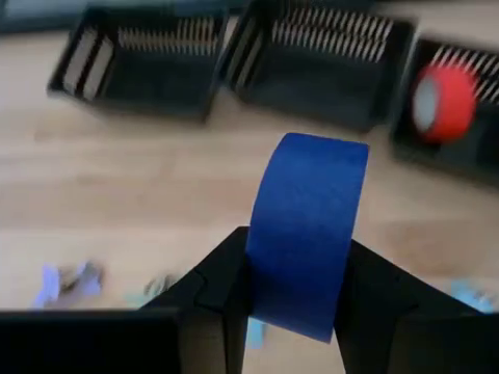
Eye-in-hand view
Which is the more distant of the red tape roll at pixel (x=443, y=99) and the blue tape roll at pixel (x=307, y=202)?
The more distant is the red tape roll.
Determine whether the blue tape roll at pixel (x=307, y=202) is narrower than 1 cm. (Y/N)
N.
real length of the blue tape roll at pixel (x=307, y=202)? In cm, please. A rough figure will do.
Approximately 5 cm.
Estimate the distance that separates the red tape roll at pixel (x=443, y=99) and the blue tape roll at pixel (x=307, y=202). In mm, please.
~236 mm
